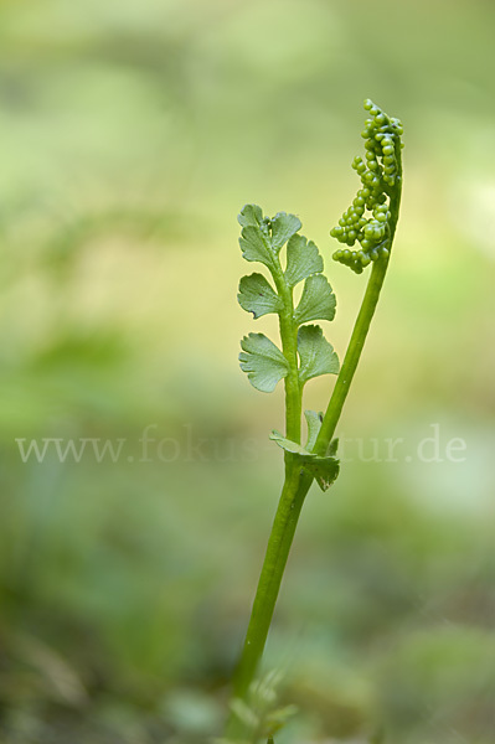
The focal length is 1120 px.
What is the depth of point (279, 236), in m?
0.145
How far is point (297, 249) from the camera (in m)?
0.145
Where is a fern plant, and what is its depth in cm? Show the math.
Position in the image: (307, 358)
Edges: (232, 740), (366, 101)
Size in pixels = sqrt((366 - 232)^2 + (740 - 101)^2) = 653 px
Physical size: about 8.3 cm
Distance from the camera = focal length * physical size / size in pixels = 1120 * 8.3 / 653 = 14.2 cm
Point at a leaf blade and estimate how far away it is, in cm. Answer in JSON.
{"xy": [262, 362], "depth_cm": 14.2}
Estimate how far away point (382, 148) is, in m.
0.133
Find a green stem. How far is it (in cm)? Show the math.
Position in the image: (360, 330)
Edges: (320, 454), (400, 151)
Size in pixels = sqrt((400 - 320)^2 + (454 - 151)^2) = 313 px
Physical size: about 3.8 cm
Distance from the camera = focal length * physical size / size in pixels = 1120 * 3.8 / 313 = 13.6 cm
